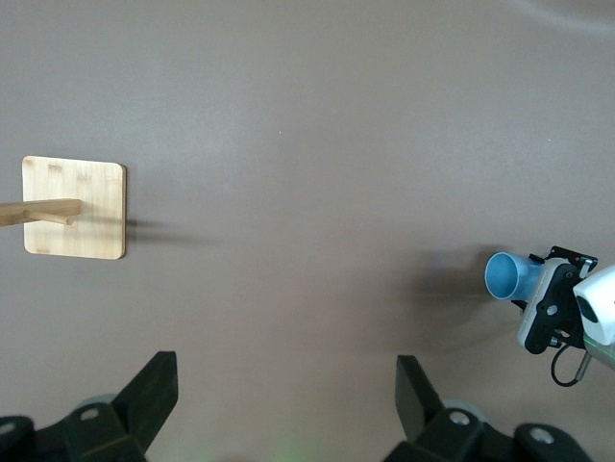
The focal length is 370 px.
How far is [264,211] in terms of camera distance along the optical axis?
633 millimetres

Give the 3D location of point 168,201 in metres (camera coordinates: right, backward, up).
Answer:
(-0.239, -0.625, 0.056)

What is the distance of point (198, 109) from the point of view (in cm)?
60.6

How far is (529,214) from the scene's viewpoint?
2.135ft

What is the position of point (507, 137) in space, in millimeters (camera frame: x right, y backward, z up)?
(336, -630, 167)

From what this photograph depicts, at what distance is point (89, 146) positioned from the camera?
60.9 cm

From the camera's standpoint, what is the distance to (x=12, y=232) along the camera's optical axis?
24.56 inches

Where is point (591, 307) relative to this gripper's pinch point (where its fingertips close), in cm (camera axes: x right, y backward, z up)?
(28.9, -20.2, -0.9)

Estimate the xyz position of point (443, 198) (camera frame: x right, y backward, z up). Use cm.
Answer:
(22.9, -64.1, 6.3)

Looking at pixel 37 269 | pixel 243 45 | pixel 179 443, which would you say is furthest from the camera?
pixel 179 443

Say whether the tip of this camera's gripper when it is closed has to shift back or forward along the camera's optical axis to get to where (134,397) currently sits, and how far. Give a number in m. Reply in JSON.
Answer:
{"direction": "back", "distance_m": 0.047}

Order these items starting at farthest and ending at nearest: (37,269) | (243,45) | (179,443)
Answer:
(179,443), (37,269), (243,45)

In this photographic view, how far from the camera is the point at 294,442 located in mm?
695

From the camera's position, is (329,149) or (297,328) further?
(297,328)

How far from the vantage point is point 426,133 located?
0.625 m

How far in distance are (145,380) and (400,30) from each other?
641mm

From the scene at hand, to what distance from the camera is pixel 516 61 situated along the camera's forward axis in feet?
2.012

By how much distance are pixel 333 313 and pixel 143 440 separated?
1.812 feet

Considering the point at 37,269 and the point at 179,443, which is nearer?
the point at 37,269

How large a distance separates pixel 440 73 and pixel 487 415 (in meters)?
0.627

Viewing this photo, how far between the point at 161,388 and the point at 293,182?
0.512 metres

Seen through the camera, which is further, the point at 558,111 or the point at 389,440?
the point at 389,440

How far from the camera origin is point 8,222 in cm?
44.8

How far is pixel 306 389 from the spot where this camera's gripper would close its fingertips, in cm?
56.2

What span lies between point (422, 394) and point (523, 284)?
0.445 metres

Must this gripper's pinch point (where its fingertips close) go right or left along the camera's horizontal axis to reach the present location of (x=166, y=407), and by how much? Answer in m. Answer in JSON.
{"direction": "left", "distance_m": 0.046}

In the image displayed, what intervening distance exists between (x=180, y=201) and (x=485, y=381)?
64.2cm
